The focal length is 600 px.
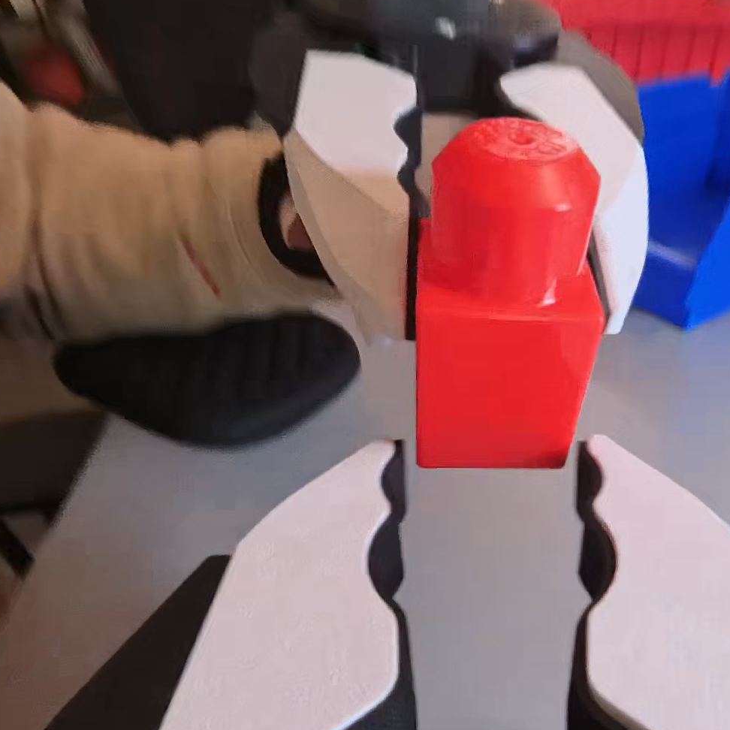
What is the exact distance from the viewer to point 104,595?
0.267 metres

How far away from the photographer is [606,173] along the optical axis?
0.131 m

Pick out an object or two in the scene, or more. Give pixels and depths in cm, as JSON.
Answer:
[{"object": "red block", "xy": [502, 387], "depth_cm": 10.8}]

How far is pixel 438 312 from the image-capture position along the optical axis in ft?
0.324

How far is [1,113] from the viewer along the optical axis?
0.370 m

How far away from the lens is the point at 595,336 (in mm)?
97

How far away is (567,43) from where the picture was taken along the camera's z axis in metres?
0.189
